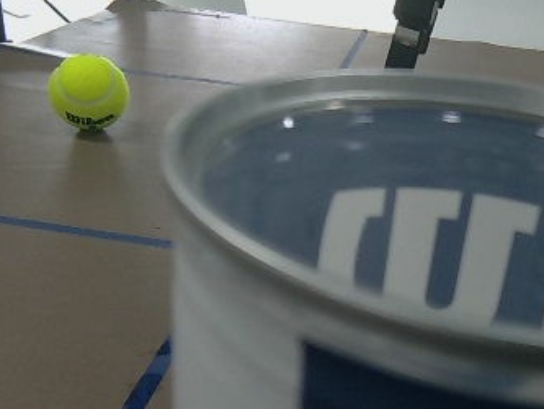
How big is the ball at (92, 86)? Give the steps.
Actual size ≈ 6.6 cm
Opposite edges: (62, 118), (115, 64)
Apparent size = √((115 − 62)² + (118 − 64)²) = 76 px
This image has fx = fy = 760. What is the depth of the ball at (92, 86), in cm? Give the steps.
Depth = focal length × actual size ÷ apparent size = 760 × 6.6 ÷ 76 = 66.0 cm
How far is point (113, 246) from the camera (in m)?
0.503
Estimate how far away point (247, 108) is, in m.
0.203
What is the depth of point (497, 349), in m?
0.128
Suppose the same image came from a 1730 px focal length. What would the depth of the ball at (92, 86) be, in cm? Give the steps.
Depth = focal length × actual size ÷ apparent size = 1730 × 6.6 ÷ 76 = 150.2 cm
